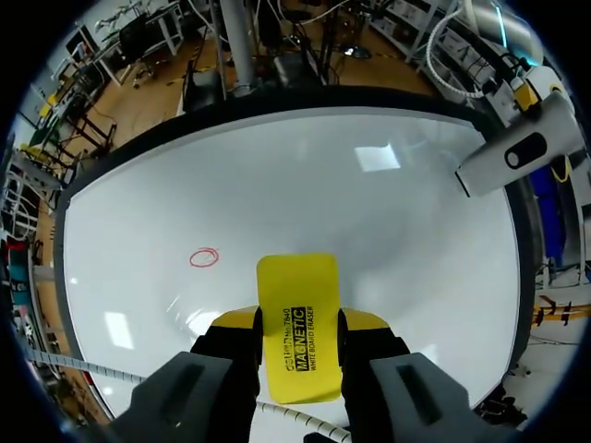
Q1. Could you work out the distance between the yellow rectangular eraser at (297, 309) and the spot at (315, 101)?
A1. 24.5 cm

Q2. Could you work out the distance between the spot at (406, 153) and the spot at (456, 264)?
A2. 15.5 cm

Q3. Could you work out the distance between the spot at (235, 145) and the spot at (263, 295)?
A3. 17.3 cm

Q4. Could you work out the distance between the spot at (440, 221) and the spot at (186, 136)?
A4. 33.9 cm

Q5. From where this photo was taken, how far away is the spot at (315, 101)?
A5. 22.1 cm

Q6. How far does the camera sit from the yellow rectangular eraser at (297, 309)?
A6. 9.5 cm

